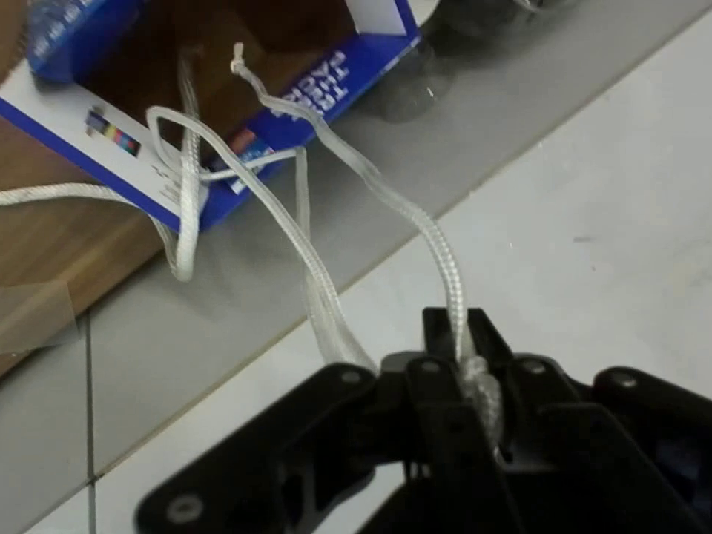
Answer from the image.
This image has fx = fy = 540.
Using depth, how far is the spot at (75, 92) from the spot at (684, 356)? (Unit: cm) 43.6 cm
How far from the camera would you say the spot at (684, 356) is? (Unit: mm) 328 mm
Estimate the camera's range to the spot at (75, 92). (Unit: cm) 38.2 cm
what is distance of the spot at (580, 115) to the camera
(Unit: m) 0.501 m
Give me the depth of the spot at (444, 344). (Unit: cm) 14.2 cm
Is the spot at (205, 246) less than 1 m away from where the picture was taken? yes
